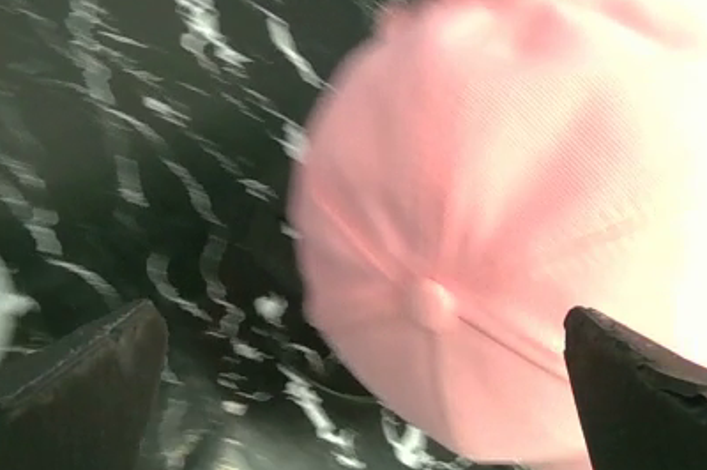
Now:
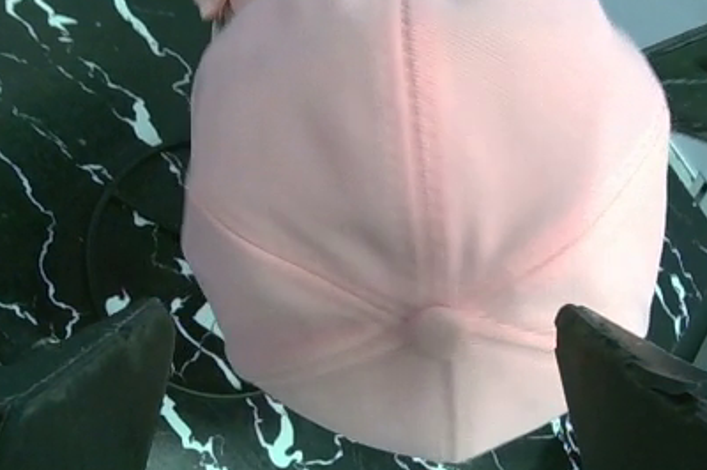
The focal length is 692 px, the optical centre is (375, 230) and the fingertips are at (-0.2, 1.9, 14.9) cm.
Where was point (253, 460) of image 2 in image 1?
[383, 455]
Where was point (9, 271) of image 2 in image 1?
[180, 270]
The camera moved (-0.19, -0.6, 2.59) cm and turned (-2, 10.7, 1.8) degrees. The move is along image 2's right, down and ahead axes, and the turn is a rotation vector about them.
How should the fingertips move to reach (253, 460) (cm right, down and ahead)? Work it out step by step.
In image 1: (383, 455)
Lens distortion: small
Corrected for the turn = (383, 455) rotated by (2, -10.7, -1.8) degrees = (260, 433)
Parallax in y = 433 - 460 = -27 px
Pixels from centre = 433 - 230 = 203 px
Depth = (focal length * move down - pixels from centre * move ahead) / parallax = (692 * (-0.6) - 203 * 2.59) / (-27) = (-415.2 - 525.77) / (-27) = -940.97 / (-27) = 34.9 cm
Right of the camera = (x - centre x) * depth / focal length = (253 - 375) * 34.9 / 692 = -6.2 cm
Down from the camera = (y - centre y) * depth / focal length = (460 - 230) * 34.9 / 692 = 11.6 cm
Offset = (right, down, depth) - fingertips = (-6.2, 11.6, 34.9) - (-0.2, 1.9, 14.9) = (-6.0, 9.7, 20.0) cm
Between the fingers? no
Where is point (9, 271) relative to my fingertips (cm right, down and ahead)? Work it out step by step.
In image 1: (180, 270)
Lens distortion: small, but the parallax is too slight for a reliable depth
Estimated depth: about 31.4 cm
Right of the camera: about -16.8 cm
Down from the camera: about 1.9 cm
Offset = (right, down, depth) - fingertips = (-16.8, 1.9, 31.4) - (-0.2, 1.9, 14.9) = (-16.6, 0.0, 16.5) cm
Between the fingers? no
